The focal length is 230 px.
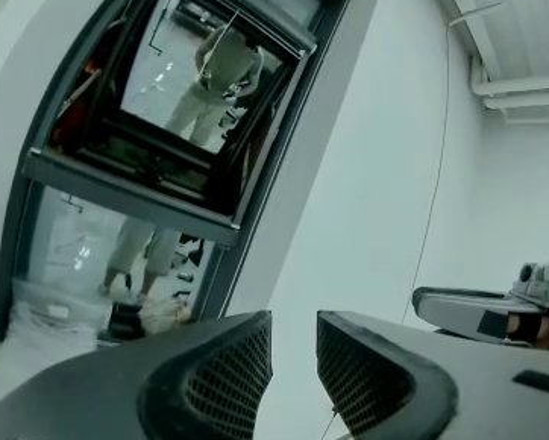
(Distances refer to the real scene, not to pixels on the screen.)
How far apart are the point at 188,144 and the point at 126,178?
488 mm

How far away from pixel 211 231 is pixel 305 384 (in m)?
0.679

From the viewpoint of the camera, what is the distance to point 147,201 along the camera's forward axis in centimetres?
68.6

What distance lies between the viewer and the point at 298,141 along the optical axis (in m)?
0.784

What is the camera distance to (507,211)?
3.866 ft

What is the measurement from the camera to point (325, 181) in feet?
2.140

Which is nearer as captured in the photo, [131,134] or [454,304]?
[454,304]

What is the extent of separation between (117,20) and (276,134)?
74.2 cm

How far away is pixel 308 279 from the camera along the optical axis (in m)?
0.691

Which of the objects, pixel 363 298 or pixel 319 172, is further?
pixel 363 298

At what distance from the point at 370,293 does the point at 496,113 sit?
75.96 inches

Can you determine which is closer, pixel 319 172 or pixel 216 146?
pixel 319 172

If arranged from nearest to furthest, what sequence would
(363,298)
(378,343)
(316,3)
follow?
(378,343), (363,298), (316,3)

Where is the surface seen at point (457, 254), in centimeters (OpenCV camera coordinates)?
(127.4, 26.4, 133.5)

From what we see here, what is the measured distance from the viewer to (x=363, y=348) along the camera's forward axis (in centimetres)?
7.8

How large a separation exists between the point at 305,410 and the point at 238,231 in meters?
0.800

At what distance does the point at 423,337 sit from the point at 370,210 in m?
0.767

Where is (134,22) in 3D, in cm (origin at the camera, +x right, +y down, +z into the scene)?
(-56.9, -75.4, 64.4)

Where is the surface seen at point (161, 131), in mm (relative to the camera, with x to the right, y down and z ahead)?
(-663, -503, 1216)

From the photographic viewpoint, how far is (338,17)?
79.7 cm

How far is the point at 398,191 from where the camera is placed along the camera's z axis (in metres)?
0.840

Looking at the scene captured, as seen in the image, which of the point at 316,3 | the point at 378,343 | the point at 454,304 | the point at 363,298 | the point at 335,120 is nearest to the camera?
the point at 378,343

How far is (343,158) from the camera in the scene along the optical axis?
2.201 ft
